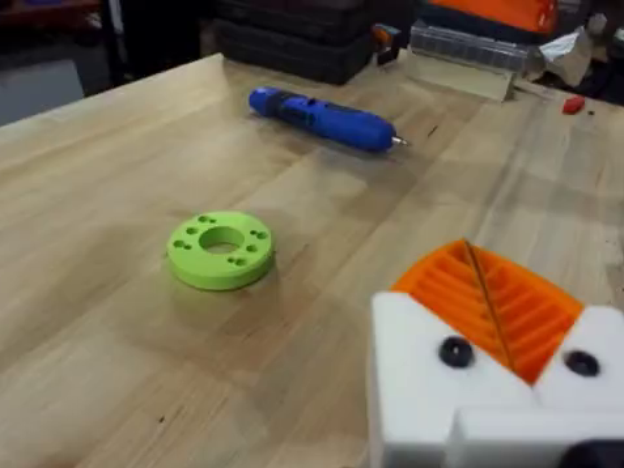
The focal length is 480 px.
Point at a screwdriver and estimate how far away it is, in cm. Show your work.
Location: (319, 118)
Opposite edges: (250, 93), (401, 143)
Size in the image = √((401 - 250)² + (143 - 93)²) = 159 px
Physical size ≈ 21.5 cm
Depth = focal length · physical size / size in the image = 480 · 21.5 / 159 = 64.9 cm
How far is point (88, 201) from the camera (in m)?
0.467
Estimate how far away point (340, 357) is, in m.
0.352
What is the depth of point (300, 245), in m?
0.451
